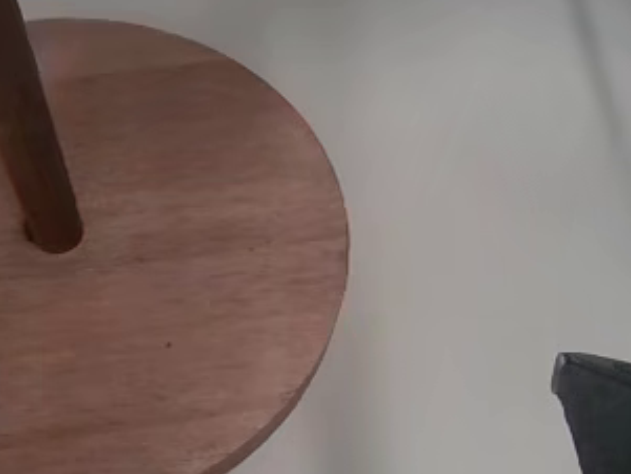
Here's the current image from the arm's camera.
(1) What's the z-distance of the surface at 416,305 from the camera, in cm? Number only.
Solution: 20.2
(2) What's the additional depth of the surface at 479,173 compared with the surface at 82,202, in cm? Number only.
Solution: 3.1
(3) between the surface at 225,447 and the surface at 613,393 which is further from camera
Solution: surface at 225,447
